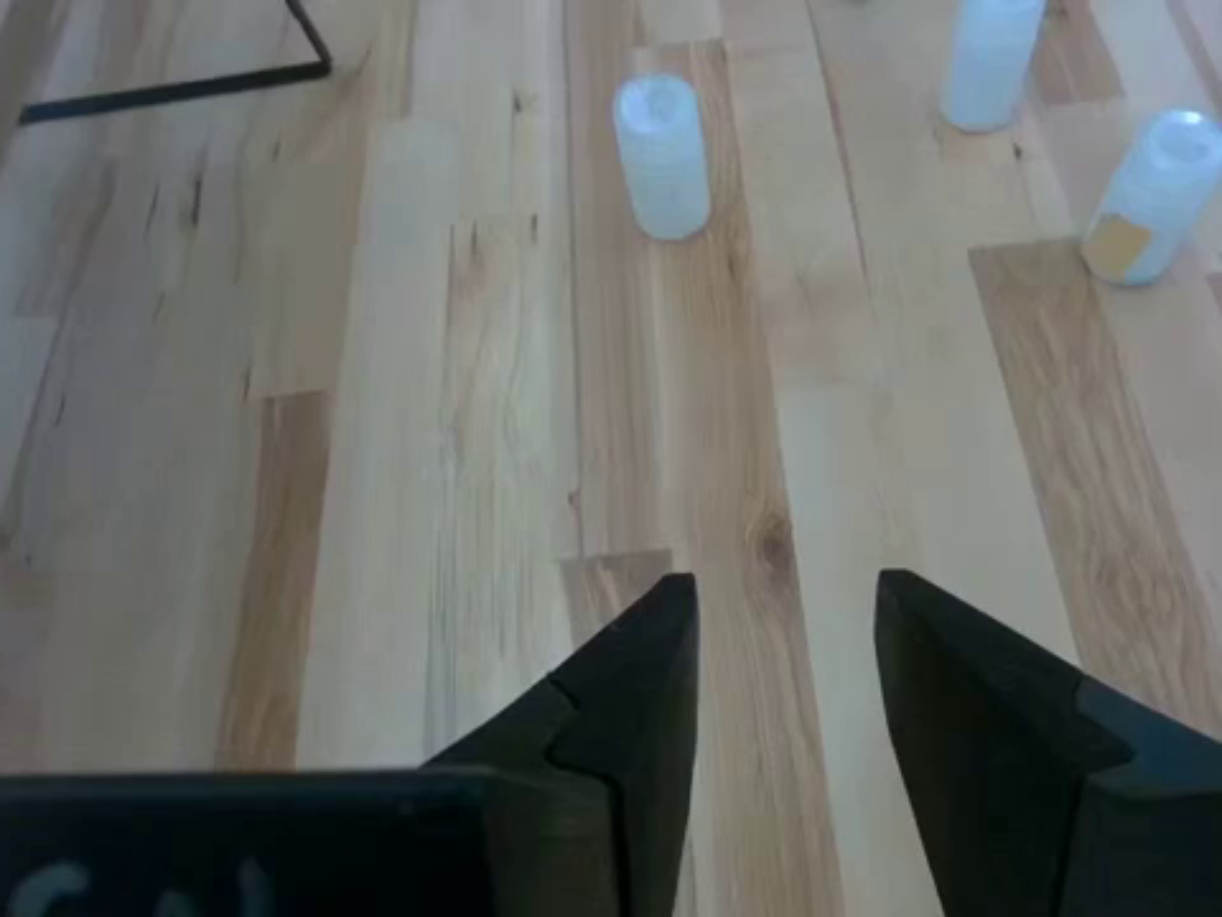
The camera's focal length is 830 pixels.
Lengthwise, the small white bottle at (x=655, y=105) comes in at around 65 mm.
